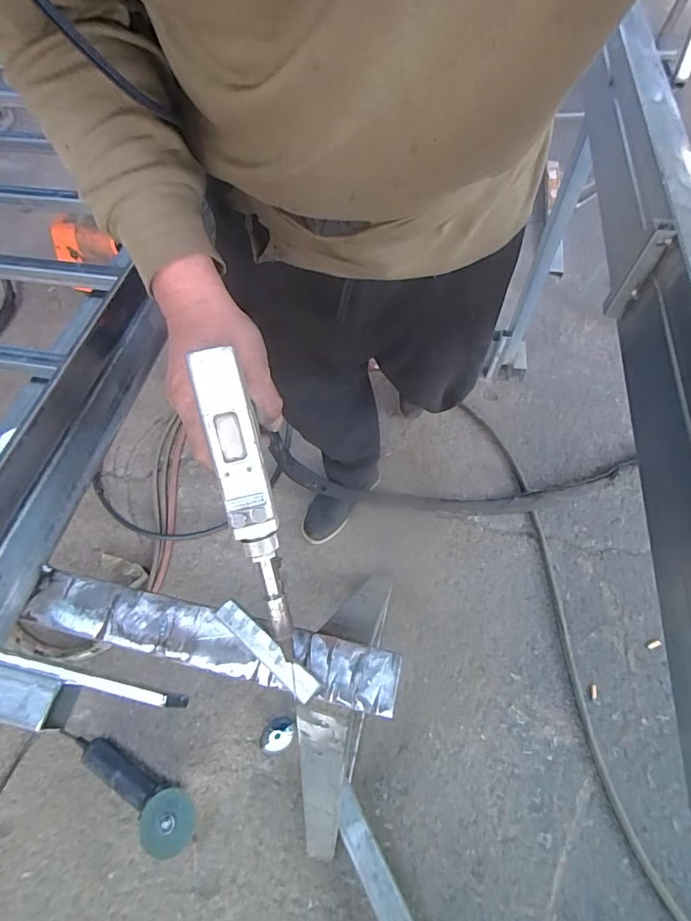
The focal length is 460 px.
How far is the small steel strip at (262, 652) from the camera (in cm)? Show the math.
Edges: (222, 606), (313, 697)
Real size: about 10.3 cm
Apparent size = sqrt((313 - 222)^2 + (697 - 606)^2) = 129 px
Distance from the camera = focal length * real size / apparent size = 460 * 10.3 / 129 = 36.7 cm
